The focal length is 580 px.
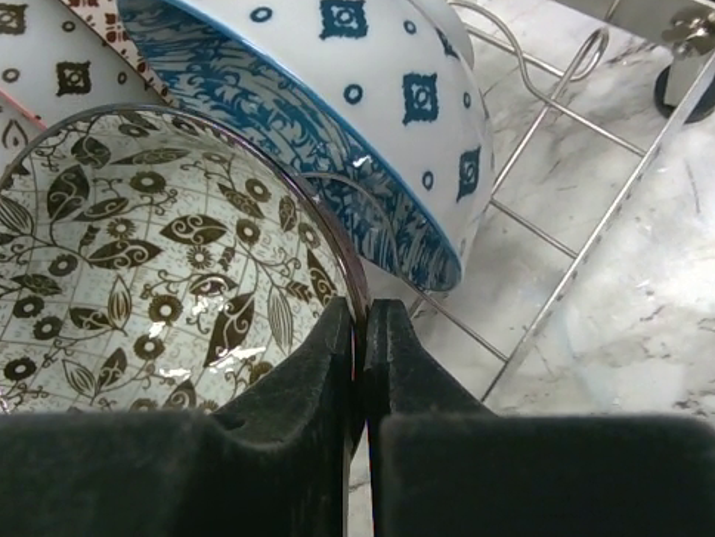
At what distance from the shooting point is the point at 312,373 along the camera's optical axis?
9.6 centimetres

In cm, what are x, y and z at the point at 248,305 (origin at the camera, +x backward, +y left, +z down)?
(-19.5, 3.6, 1.2)

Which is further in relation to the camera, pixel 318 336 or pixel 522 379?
pixel 522 379

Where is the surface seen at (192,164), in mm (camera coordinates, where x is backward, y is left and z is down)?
(-171, 48, -30)

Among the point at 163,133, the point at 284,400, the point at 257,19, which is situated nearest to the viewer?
the point at 284,400

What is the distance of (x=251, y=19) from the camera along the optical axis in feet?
0.365

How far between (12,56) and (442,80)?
128mm

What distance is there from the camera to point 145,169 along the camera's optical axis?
6.80 inches

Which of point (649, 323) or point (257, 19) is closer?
point (257, 19)

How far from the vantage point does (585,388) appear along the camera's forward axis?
211mm

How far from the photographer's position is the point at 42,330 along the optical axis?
0.181 m

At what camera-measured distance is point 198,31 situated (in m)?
0.175

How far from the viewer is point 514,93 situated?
0.776 ft

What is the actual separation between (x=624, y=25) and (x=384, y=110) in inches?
3.90

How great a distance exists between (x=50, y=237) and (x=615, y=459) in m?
0.177

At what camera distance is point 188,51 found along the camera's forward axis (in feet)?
0.589

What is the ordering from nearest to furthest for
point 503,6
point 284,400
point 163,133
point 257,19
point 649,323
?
point 284,400 → point 257,19 → point 163,133 → point 649,323 → point 503,6

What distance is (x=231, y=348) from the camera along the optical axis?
0.651 ft

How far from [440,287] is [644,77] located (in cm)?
12.7

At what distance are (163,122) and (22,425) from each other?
128 millimetres

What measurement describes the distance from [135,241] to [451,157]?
112 mm

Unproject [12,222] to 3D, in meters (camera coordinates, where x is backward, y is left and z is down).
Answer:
(-0.165, 0.095, -0.013)

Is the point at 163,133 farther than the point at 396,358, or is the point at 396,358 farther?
the point at 163,133
